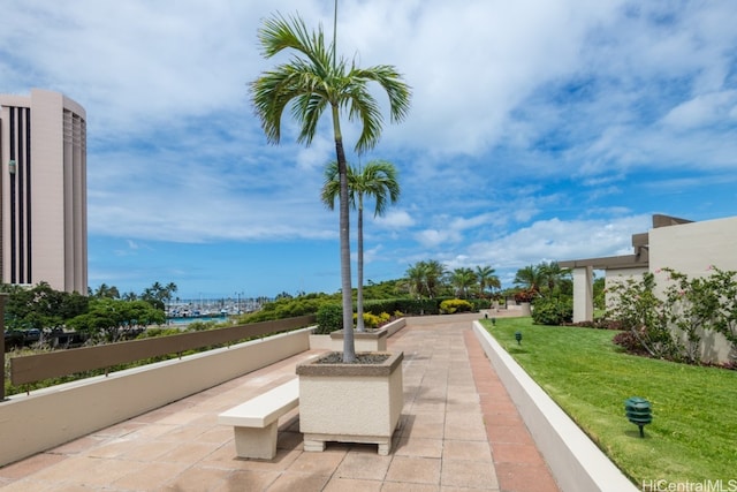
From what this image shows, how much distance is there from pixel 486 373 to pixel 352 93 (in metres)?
6.42

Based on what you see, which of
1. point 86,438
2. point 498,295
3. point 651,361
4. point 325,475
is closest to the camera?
point 325,475

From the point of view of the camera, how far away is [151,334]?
55.5ft

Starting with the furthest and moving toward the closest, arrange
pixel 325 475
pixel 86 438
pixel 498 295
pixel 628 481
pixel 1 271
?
pixel 1 271 → pixel 498 295 → pixel 86 438 → pixel 325 475 → pixel 628 481

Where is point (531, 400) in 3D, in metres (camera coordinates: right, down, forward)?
(1.91, 1.81, 4.96)

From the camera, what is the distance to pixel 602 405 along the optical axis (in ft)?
17.8

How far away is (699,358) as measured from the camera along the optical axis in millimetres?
9445

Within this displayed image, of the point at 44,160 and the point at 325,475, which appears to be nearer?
the point at 325,475

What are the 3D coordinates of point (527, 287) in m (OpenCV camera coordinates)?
(14.11, 3.67, 37.44)

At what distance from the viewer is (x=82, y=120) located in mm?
79125

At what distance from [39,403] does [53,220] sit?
259 feet

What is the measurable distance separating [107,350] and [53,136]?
82892 millimetres

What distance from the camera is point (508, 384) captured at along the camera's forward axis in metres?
7.11

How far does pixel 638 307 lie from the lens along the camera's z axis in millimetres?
10430

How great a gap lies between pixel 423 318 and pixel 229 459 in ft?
66.4

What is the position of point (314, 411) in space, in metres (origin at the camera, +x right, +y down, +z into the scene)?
(-0.58, 1.80, 4.60)

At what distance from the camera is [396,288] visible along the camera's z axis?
37000 mm

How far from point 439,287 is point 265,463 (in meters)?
30.2

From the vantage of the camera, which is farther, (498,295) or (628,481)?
(498,295)

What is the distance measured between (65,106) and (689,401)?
300 ft

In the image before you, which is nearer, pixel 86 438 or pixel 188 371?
pixel 86 438

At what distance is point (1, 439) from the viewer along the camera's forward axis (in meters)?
4.26

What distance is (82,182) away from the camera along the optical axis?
77312 millimetres
